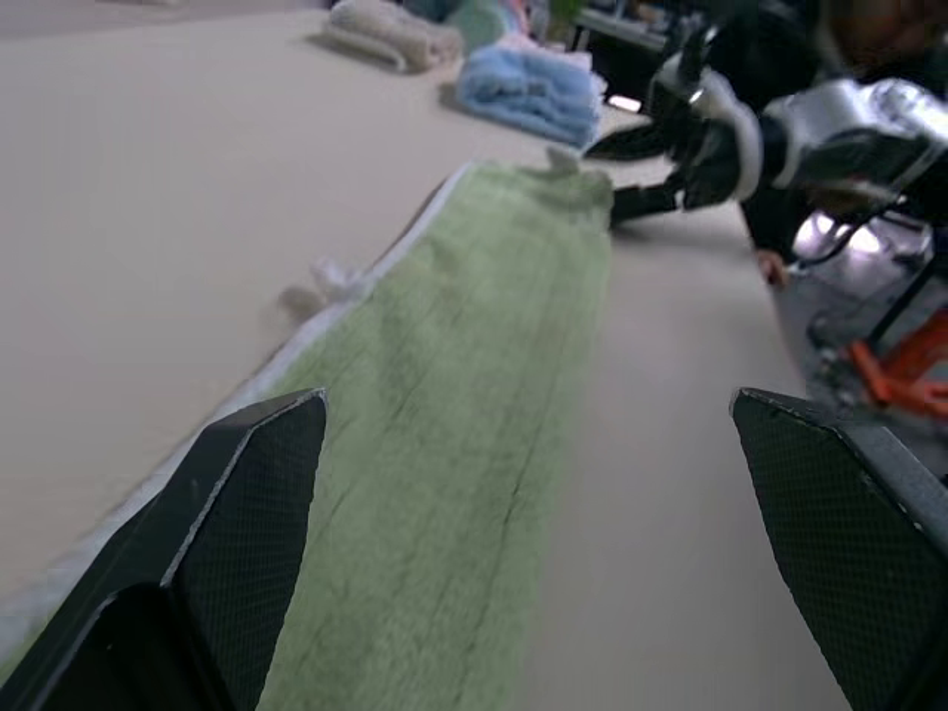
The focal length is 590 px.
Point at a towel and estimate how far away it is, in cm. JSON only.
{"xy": [535, 89], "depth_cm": 58.3}
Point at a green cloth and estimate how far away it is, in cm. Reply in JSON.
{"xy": [452, 381], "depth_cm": 23.4}
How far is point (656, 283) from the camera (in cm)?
37.1
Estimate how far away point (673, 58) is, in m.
0.369
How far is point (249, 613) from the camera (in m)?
0.069
